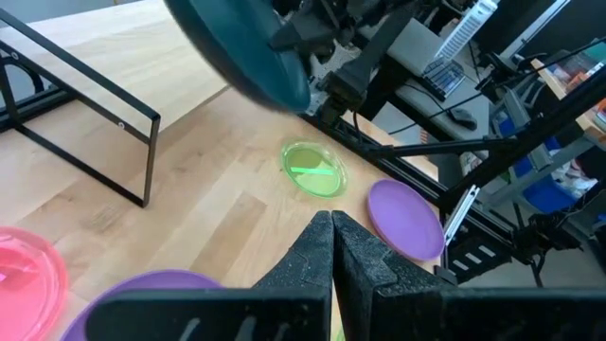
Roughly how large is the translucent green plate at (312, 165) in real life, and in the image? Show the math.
True size ≈ 15.3 cm
Edge pixels: (282, 148), (344, 187)
Apparent size = √((344 - 282)² + (187 - 148)²) = 73 px
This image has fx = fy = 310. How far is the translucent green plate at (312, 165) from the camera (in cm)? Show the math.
Distance from the camera = focal length × true size / apparent size = 310 × 15.3 / 73 = 65.0 cm
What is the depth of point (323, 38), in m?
0.343
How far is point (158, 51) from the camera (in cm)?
41.2
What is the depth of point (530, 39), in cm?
359.2
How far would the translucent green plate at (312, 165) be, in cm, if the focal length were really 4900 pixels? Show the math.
Distance from the camera = focal length × true size / apparent size = 4900 × 15.3 / 73 = 1027.0 cm
